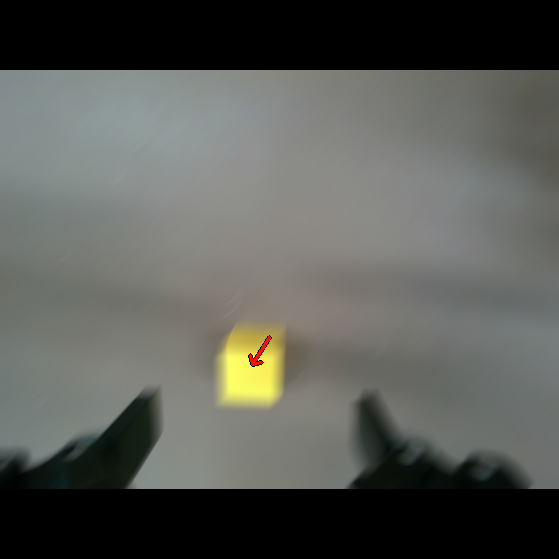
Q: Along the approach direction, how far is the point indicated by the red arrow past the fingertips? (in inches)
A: Approximately 4.7 in.
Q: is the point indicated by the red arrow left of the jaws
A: Yes.
